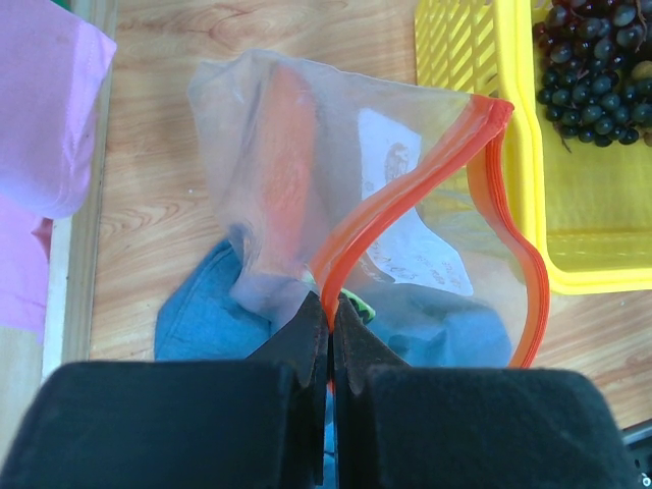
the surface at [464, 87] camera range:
292 mm.
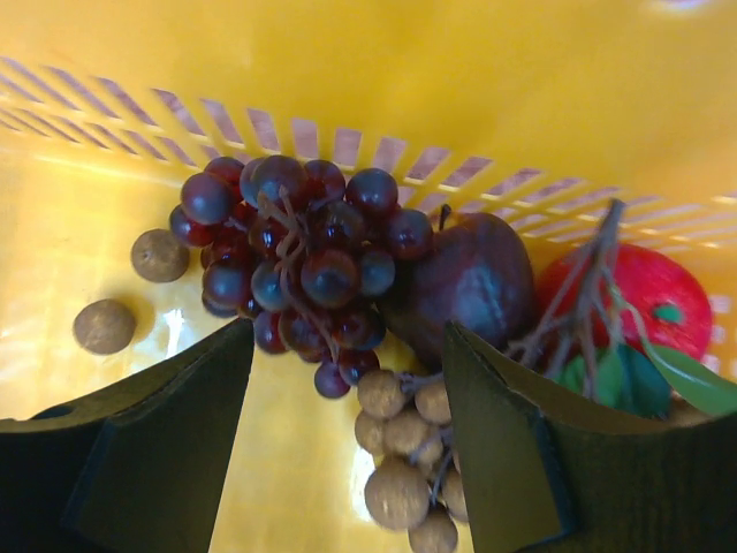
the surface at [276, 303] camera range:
161 mm.
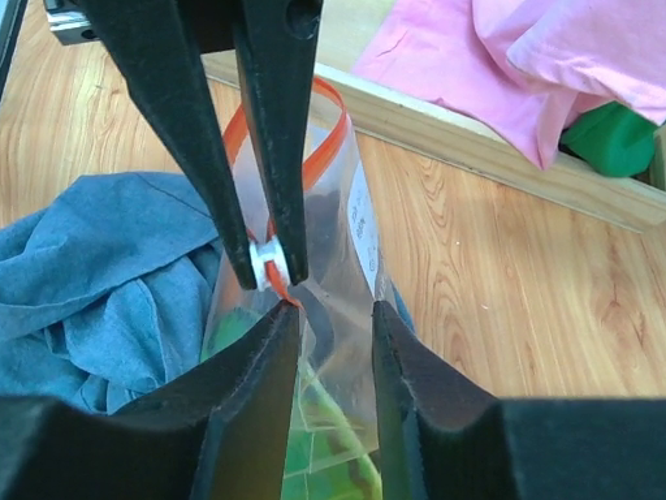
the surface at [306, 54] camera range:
117 mm.
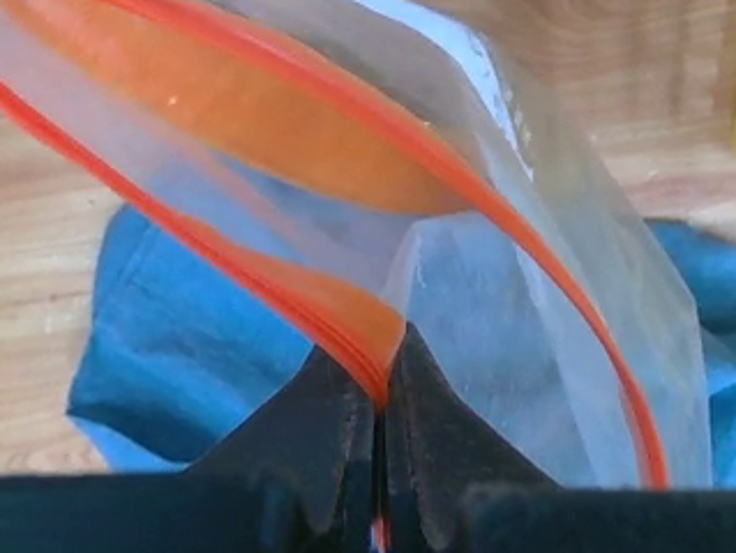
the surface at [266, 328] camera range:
383 mm.
